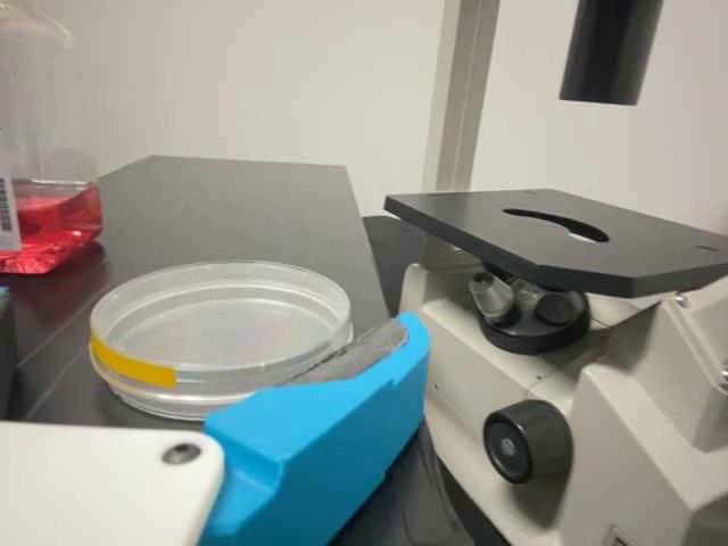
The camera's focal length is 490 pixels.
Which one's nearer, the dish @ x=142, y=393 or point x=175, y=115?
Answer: dish @ x=142, y=393
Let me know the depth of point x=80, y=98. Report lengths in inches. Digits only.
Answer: 11.1
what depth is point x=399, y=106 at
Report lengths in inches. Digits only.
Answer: 42.0
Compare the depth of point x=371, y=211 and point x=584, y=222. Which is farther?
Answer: point x=371, y=211
